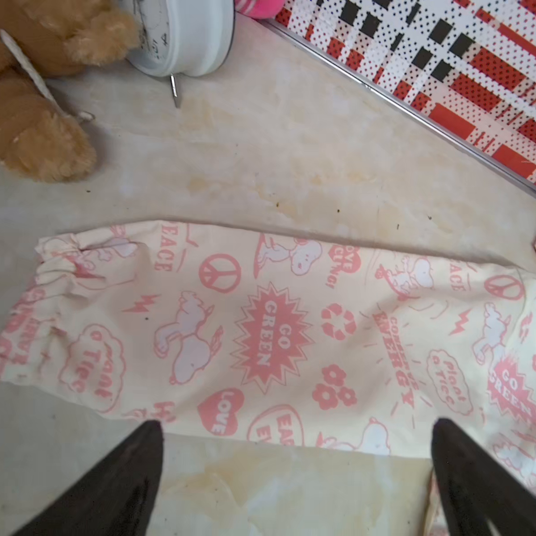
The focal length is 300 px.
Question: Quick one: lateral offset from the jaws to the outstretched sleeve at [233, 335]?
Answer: Left: 4.4 centimeters.

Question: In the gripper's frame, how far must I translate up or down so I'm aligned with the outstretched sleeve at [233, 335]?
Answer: Down: 5.1 centimeters.

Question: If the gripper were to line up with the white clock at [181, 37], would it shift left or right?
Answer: Left.

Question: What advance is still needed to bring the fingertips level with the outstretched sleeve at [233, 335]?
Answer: ~10.9 centimeters.

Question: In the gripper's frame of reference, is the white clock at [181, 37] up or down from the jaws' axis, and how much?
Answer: Up: 12.9 centimeters.

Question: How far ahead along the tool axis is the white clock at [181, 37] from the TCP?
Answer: ~20.8 centimeters.

